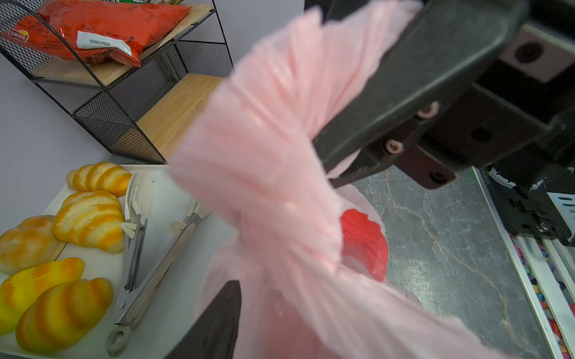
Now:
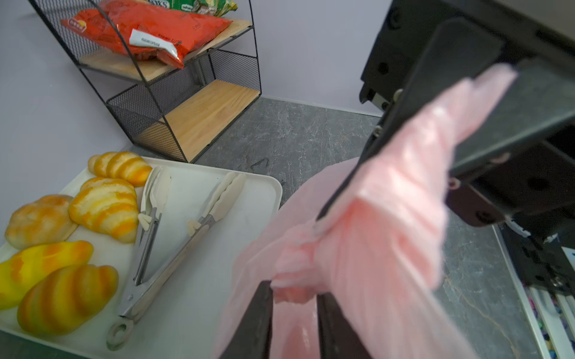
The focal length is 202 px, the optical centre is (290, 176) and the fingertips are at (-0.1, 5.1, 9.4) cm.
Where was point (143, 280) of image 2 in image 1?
[135, 286]
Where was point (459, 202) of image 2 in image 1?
[411, 165]
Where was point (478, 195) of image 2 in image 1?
[427, 156]
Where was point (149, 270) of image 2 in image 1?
[141, 276]
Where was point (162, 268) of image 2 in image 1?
[151, 273]
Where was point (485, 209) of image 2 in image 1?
[437, 170]
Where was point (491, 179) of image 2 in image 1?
[439, 135]
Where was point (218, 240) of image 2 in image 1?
[207, 236]
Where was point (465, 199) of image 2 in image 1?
[416, 162]
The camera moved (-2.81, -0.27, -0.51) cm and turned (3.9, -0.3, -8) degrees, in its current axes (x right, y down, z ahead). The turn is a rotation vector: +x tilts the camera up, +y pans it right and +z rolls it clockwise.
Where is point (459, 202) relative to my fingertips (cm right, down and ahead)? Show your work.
Match in image 1: (411, 165)
Lens distortion: small
With the camera's turn undone = (411, 165) rotated by (-3.9, 0.3, 8) degrees = (412, 196)
Parallax in x = 412 − 459 = -47 px
Pixels from centre = 412 − 290 = 122 px
Depth = (focal length × move right − pixels from centre × move ahead) ÷ parallax = (202 × (-2.81) − 122 × (-0.51)) ÷ (-47) = (-567.62 − (-62.22)) ÷ (-47) = -505.4 ÷ (-47) = 10.8 cm
Right of the camera = (x − centre x) × depth ÷ focal length = (459 − 290) × 10.8 ÷ 202 = 9.0 cm
Down from the camera = (y − centre y) × depth ÷ focal length = (202 − 176) × 10.8 ÷ 202 = 1.4 cm
Offset = (right, down, depth) − fingertips = (9.0, 1.4, 10.8) − (-0.1, 5.1, 9.4) = (9.1, -3.7, 1.4) cm
Between the fingers? no
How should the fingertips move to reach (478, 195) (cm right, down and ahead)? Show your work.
Match in image 1: (427, 156)
Lens distortion: small
With the camera's turn undone = (427, 156) rotated by (-3.9, 0.3, 8) degrees = (429, 189)
Parallax in x = 429 − 478 = -49 px
Pixels from centre = 429 − 290 = 139 px
Depth = (focal length × move right − pixels from centre × move ahead) ÷ parallax = (202 × (-2.81) − 139 × (-0.51)) ÷ (-49) = (-567.62 − (-70.89)) ÷ (-49) = -496.73 ÷ (-49) = 10.1 cm
Right of the camera = (x − centre x) × depth ÷ focal length = (478 − 290) × 10.1 ÷ 202 = 9.4 cm
Down from the camera = (y − centre y) × depth ÷ focal length = (195 − 176) × 10.1 ÷ 202 = 1.0 cm
Offset = (right, down, depth) − fingertips = (9.4, 1.0, 10.1) − (-0.1, 5.1, 9.4) = (9.5, -4.1, 0.7) cm
Between the fingers? no
